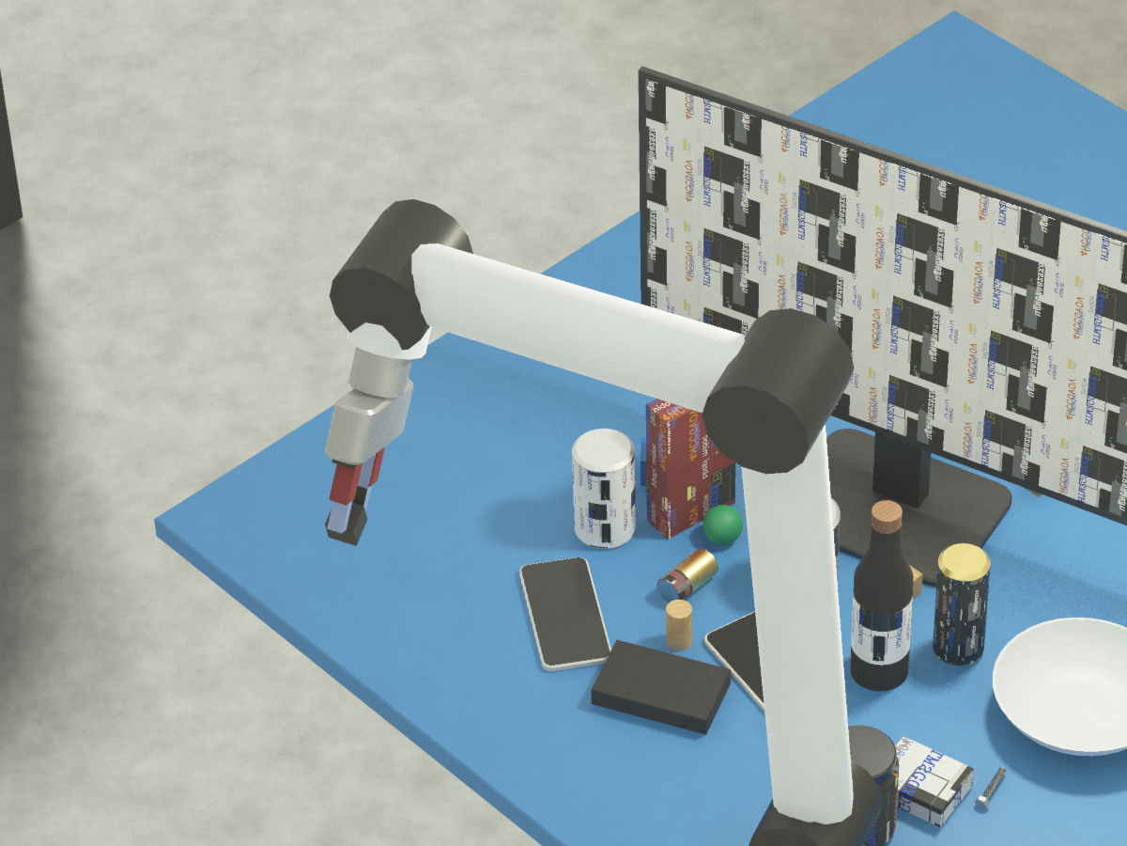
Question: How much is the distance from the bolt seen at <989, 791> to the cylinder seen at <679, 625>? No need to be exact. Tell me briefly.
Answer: roughly 0.4m

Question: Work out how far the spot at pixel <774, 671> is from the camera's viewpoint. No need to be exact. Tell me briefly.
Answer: That's 3.6m.

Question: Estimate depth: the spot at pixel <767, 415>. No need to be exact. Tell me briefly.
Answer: Around 3.3m.

